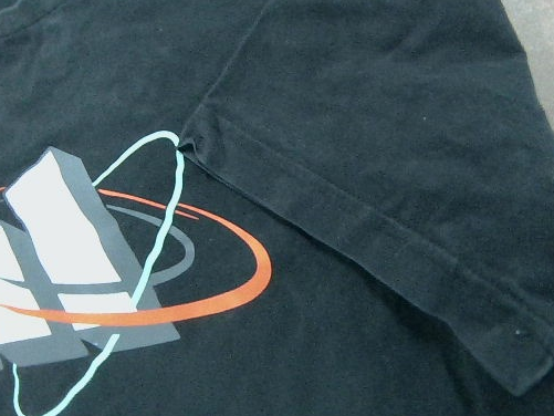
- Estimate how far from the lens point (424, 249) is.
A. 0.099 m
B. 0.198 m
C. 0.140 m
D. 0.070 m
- B
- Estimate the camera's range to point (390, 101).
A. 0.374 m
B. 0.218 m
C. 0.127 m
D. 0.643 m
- B
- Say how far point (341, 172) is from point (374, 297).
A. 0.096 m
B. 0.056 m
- B
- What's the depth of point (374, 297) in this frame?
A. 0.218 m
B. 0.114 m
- A
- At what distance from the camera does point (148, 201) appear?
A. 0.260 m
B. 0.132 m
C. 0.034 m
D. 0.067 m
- A
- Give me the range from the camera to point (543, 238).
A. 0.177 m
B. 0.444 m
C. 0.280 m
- A
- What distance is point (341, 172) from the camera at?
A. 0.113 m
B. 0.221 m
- B
